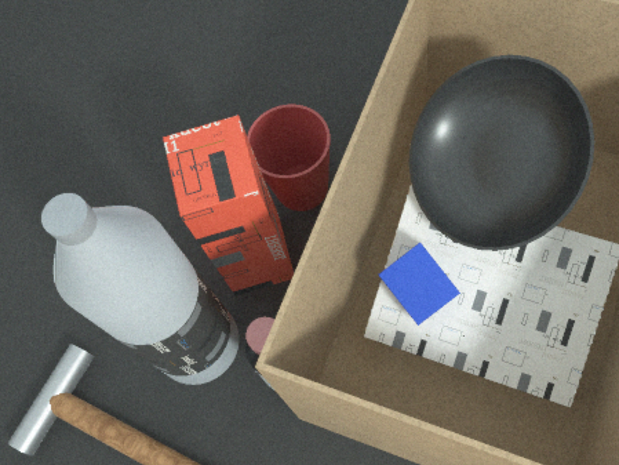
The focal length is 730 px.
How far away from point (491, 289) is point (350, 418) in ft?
0.594

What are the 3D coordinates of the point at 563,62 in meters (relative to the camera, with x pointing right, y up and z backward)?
(0.236, 0.158, -0.677)

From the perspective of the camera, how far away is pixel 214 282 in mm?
777

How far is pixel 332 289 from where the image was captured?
2.137 feet

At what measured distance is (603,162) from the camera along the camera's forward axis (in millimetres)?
771

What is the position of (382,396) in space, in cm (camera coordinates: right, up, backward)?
(7.1, -15.9, -70.2)

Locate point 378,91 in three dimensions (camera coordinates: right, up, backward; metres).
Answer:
(0.056, 0.113, -0.591)

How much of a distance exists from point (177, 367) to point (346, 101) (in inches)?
14.41

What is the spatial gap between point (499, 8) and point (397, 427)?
0.377 meters

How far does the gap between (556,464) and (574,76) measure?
0.362 meters

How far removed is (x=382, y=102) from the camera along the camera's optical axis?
617 millimetres

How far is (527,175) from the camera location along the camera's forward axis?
2.060 ft

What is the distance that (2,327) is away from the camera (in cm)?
78.7

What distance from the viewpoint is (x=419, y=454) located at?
609mm

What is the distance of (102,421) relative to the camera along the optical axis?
707 mm

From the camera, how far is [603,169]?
0.768 meters
